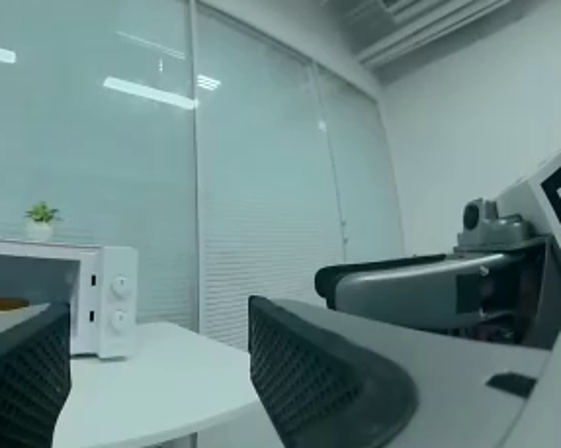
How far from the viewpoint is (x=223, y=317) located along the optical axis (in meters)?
1.19

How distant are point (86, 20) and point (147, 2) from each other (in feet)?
1.18

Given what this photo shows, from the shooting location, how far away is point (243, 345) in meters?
1.27

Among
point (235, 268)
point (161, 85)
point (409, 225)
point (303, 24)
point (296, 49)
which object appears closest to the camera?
point (161, 85)

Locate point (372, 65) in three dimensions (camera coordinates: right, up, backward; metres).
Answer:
(1.007, 1.494, -2.841)

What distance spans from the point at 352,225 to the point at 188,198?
1.28m

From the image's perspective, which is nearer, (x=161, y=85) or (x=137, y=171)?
(x=137, y=171)

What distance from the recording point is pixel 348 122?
2.31 metres

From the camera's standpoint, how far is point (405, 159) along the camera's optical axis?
9.409 ft

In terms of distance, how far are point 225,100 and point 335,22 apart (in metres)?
1.99

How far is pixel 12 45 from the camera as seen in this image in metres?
0.58

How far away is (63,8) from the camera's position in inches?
28.16

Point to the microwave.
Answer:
(34, 298)

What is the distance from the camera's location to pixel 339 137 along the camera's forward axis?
2.14 meters

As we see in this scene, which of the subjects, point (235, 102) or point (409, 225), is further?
point (409, 225)

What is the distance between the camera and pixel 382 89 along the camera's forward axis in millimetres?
3022

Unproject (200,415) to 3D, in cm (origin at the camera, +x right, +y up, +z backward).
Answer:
(-9.5, -29.1, -41.6)

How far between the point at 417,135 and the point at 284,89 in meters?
1.67
